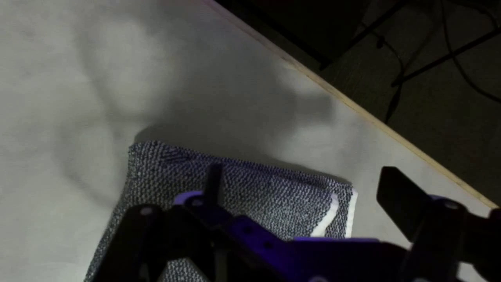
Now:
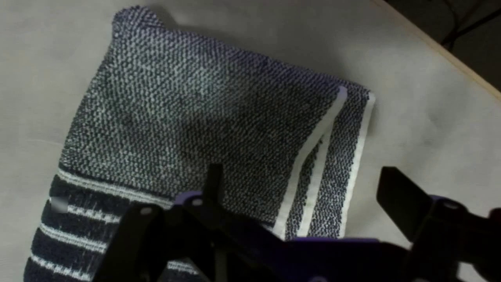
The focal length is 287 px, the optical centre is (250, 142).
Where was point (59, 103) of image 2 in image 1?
[73, 225]
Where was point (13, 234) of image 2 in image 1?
out of view
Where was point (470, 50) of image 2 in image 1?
[416, 90]
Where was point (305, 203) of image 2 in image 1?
out of view
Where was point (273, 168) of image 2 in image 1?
hidden
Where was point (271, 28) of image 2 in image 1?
[267, 136]
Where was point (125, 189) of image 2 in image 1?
out of view
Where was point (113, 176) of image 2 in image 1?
out of view
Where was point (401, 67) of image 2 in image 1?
[375, 161]
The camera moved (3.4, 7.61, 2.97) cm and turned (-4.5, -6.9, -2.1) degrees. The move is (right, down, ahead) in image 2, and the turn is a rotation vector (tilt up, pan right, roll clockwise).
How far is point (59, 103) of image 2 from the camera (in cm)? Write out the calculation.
Same point in image 1: (73, 225)
Lens distortion: small
Corrected for the turn = (73, 225) rotated by (4.5, 6.9, 2.1) degrees = (118, 191)
Shift in y = 191 - 103 = 88 px
Pixels from centre = 191 - 142 = 49 px
Depth = (focal length · move down - pixels from centre · move ahead) / shift = (287 · 7.61 - 49 · 2.97) / 88 = (2184.07 - 145.53) / 88 = 2038.54 / 88 = 23.2 cm
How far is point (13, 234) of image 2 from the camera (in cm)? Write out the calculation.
Same point in image 1: out of view, so can't triangulate
Estimated depth ≈ 22.5 cm
